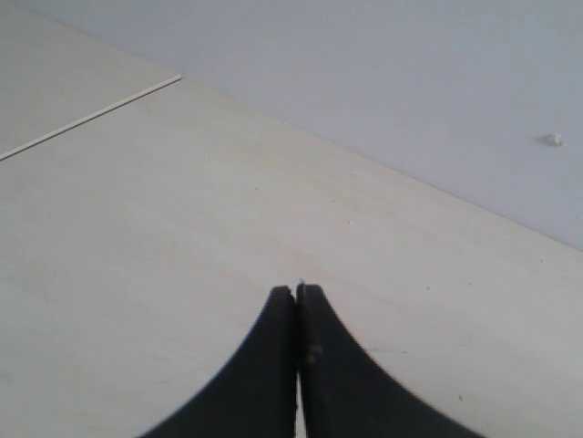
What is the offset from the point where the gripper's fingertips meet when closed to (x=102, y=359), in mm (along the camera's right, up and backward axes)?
(-123, -71, -173)

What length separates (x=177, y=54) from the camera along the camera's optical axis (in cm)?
66.4

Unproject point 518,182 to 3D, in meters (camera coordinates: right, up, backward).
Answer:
(0.304, 0.022, -0.602)

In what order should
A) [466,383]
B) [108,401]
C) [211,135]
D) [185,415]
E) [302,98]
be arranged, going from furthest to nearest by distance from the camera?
1. [302,98]
2. [211,135]
3. [466,383]
4. [108,401]
5. [185,415]

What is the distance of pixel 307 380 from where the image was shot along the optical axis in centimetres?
8.6

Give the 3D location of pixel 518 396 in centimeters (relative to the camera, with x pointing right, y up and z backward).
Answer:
(19.1, -16.4, -37.7)

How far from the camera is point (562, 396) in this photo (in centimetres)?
39.3

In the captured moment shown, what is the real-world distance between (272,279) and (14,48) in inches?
18.95

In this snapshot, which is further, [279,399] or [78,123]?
[78,123]

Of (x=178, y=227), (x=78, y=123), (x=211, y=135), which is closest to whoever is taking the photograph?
(x=178, y=227)

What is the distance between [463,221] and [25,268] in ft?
1.642

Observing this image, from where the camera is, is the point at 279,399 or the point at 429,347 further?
the point at 429,347

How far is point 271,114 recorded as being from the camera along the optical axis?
666 millimetres

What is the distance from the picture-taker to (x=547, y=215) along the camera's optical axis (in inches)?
24.21

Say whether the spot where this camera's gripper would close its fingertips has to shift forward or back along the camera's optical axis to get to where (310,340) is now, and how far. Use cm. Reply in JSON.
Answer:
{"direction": "back", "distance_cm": 3.2}

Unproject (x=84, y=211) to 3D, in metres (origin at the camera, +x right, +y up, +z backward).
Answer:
(-0.180, -0.011, -0.394)

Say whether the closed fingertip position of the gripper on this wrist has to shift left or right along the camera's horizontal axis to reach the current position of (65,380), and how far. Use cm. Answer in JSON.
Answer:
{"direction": "left", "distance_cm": 13.8}

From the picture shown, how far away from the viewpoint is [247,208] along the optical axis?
470 mm

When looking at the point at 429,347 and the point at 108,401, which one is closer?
the point at 108,401

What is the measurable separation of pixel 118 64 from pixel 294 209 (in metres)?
0.363

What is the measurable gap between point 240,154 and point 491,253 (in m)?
0.330

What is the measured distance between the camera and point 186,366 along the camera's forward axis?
1.004 feet

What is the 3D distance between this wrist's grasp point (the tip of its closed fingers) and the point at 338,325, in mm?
28

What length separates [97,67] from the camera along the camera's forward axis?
627mm

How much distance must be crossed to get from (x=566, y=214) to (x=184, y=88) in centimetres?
55.7

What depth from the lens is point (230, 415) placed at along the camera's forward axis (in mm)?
63

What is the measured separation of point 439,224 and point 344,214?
136mm
